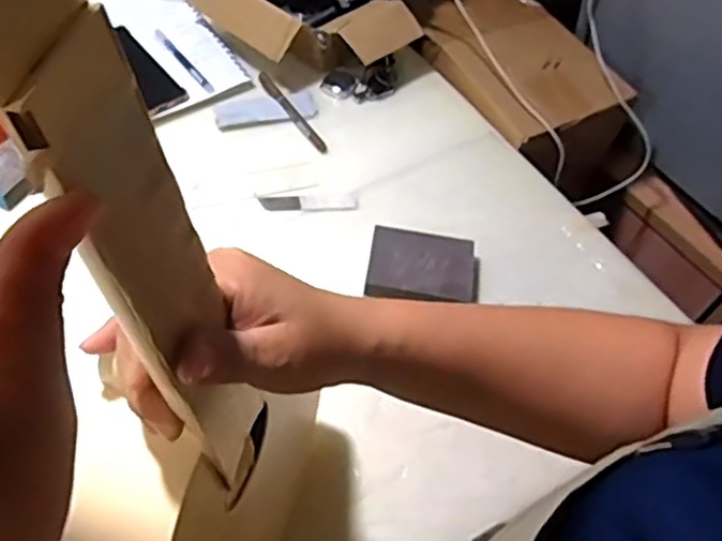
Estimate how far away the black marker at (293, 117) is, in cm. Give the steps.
Edge pixels: (259, 73), (326, 153)
Actual span parallel to the image plane: about 12.0 cm
Span in pixels = sqrt((326 - 259)^2 + (153 - 73)^2) = 104 px
Focal length: about 690 px
Distance from the camera = focal length * actual span / span in pixels = 690 * 12.0 / 104 = 79.6 cm
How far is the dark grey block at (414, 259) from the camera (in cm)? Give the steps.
Edge pixels: (368, 261), (478, 275)
Actual span parallel to the image plane: about 10.5 cm
Span in pixels = sqrt((478 - 368)^2 + (275 - 261)^2) = 111 px
Distance from the camera = focal length * actual span / span in pixels = 690 * 10.5 / 111 = 65.3 cm
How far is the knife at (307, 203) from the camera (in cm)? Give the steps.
Edge pixels: (261, 204), (358, 202)
Actual span parallel to the image plane: about 10.1 cm
Span in pixels = sqrt((358 - 261)^2 + (204 - 202)^2) = 97 px
Distance from the camera = focal length * actual span / span in pixels = 690 * 10.1 / 97 = 71.8 cm
